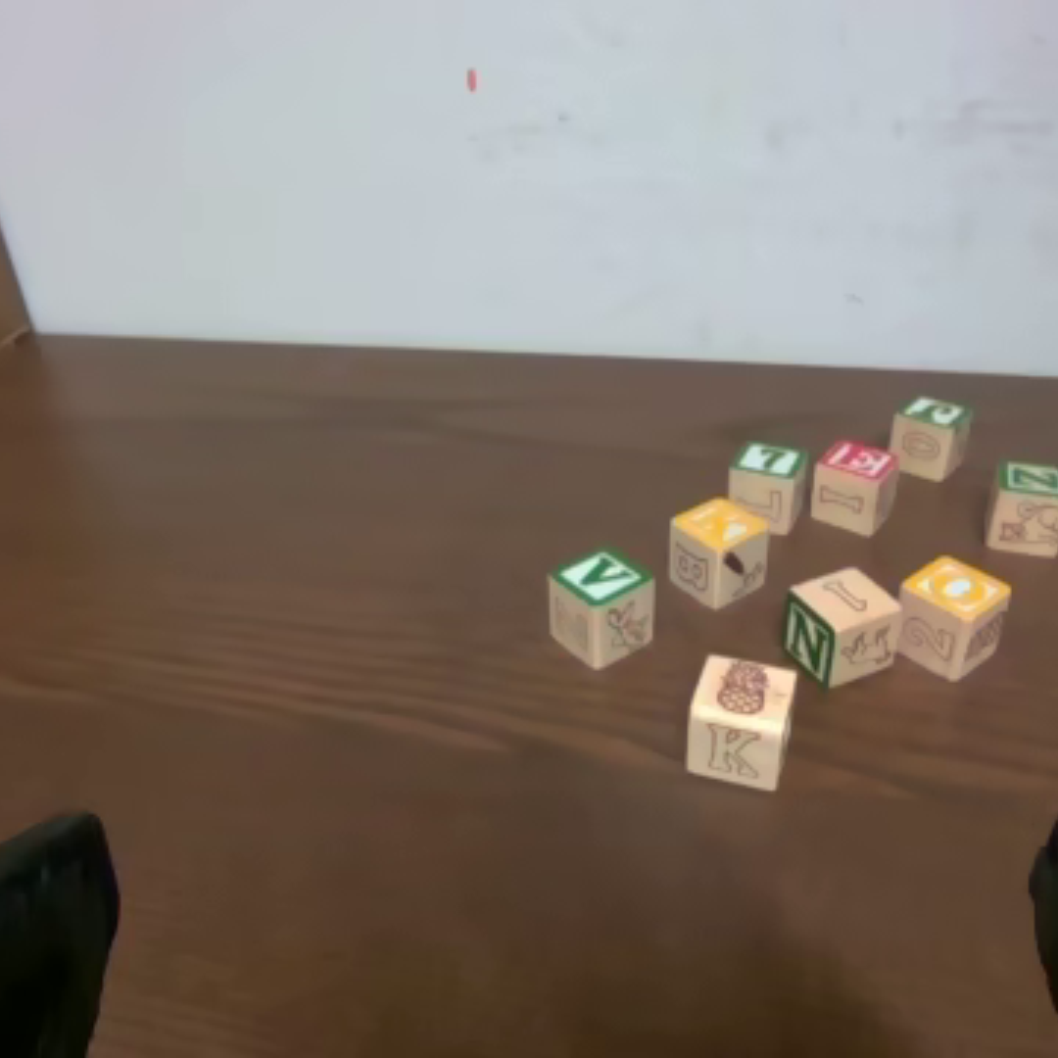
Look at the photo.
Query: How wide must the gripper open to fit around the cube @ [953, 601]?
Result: About 4.1 centimetres.
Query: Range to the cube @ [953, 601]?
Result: About 34.6 centimetres.
